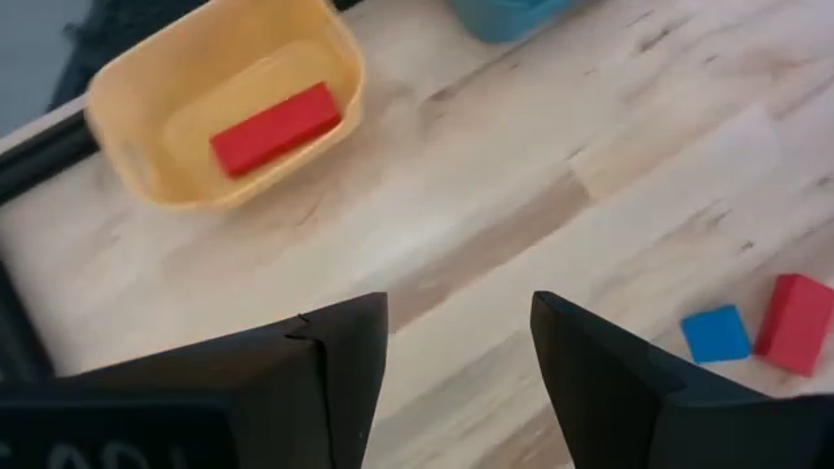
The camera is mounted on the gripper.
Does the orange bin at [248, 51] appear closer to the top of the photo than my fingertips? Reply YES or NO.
YES.

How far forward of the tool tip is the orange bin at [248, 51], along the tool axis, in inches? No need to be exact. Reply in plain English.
Looking down the gripper's axis, the fingertips are behind the orange bin at [248, 51] by 9in.

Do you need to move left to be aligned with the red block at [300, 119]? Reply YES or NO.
YES.

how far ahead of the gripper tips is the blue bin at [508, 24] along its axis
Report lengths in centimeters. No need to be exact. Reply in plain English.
To be level with the blue bin at [508, 24], the gripper must still advance 22cm.

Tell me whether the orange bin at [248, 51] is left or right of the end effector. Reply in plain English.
The orange bin at [248, 51] lies to the gripper's left.

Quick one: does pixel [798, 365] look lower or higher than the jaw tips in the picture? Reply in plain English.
In the picture, pixel [798, 365] appears lower than the jaw tips.

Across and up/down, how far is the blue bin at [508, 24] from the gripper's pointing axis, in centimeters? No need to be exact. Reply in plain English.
Aligning the claw with the blue bin at [508, 24] in the tool frame takes 5cm to the right and 10cm up.

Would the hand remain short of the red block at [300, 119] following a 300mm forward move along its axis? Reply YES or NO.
NO.

